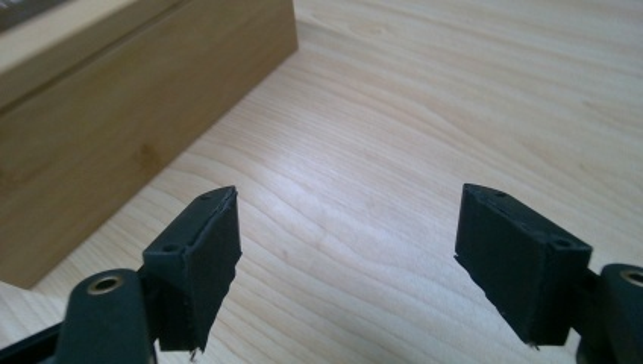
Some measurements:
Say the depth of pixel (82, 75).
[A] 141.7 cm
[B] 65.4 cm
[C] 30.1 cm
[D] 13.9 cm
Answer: D
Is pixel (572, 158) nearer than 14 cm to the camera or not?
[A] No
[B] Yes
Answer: A
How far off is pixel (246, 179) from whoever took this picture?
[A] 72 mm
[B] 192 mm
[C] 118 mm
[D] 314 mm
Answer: B
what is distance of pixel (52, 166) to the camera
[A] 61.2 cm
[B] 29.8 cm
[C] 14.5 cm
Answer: C
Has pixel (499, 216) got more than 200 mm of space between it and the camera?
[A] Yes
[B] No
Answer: B
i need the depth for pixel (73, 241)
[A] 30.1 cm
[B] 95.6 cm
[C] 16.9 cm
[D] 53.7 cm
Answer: C
